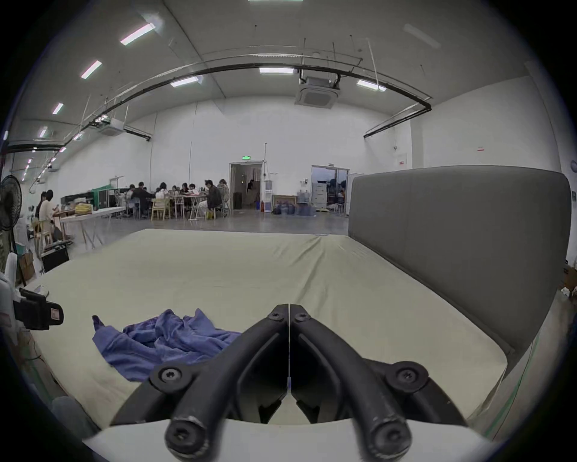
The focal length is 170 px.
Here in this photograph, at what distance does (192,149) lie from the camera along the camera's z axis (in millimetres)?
6250

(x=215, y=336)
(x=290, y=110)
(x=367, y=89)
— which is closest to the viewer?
(x=215, y=336)

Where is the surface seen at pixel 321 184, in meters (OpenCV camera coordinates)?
(1.498, -2.099, 7.419)

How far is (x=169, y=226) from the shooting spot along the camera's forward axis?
3.635 meters

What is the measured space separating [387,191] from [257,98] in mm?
7822

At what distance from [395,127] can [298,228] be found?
748.3cm

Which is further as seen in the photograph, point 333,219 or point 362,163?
point 362,163

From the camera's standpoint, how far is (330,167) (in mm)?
6907

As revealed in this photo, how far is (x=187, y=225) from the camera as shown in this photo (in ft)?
12.592

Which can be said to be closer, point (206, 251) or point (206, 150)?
point (206, 251)

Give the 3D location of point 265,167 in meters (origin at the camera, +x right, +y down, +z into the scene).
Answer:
(-0.961, -2.646, 6.706)

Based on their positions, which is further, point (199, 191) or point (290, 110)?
point (290, 110)

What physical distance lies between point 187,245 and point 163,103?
28.962 feet

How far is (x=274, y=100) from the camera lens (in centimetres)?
603.9

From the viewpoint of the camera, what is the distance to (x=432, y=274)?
1.677ft

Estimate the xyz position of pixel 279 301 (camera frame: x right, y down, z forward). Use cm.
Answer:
(-3.0, 22.3, 51.4)

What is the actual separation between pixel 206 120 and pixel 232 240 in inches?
303.32

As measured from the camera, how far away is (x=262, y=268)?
74.4cm

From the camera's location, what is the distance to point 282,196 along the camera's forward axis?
6632mm

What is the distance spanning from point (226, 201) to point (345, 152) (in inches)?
211.20

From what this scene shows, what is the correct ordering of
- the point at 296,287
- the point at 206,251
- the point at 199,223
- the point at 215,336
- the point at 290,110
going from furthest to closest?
the point at 290,110 → the point at 199,223 → the point at 206,251 → the point at 296,287 → the point at 215,336

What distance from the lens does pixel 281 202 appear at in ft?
21.948

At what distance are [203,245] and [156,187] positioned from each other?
823.1 centimetres
